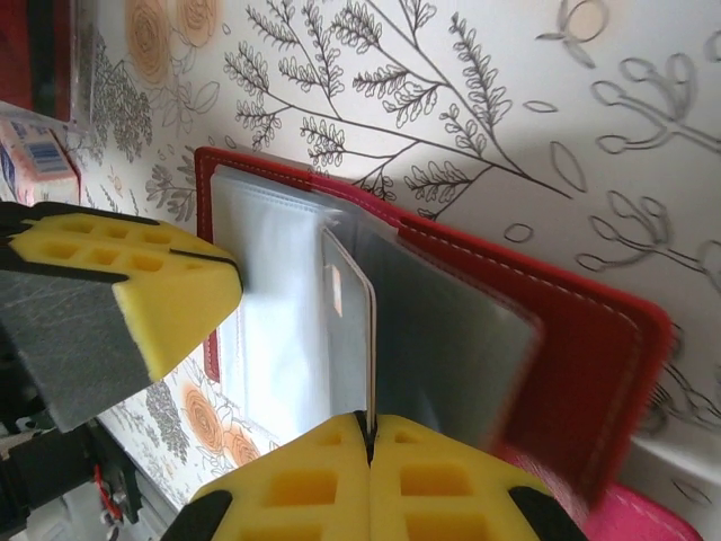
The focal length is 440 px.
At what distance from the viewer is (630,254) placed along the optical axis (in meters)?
0.083

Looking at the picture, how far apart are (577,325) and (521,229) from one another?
23 millimetres

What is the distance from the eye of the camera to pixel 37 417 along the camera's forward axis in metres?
0.138

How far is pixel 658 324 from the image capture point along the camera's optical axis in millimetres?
81

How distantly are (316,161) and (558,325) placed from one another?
82 mm

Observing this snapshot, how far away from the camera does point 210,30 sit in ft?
0.499

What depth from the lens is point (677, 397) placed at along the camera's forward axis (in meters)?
0.084

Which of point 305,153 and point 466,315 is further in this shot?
point 305,153

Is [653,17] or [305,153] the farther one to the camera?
[305,153]

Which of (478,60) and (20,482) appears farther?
(20,482)

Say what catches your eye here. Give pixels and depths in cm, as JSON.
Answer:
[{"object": "card holder", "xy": [608, 327], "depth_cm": 8.6}]

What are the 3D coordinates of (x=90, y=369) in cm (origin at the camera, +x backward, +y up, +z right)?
(-12.8, -2.9, -8.0)

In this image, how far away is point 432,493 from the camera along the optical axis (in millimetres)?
71

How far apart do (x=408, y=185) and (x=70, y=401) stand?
0.389ft

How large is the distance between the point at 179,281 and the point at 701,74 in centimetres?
13.0

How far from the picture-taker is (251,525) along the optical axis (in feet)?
0.181

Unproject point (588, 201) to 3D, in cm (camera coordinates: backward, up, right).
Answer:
(-8.6, 1.4, 4.4)

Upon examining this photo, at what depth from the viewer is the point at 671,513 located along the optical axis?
0.089m
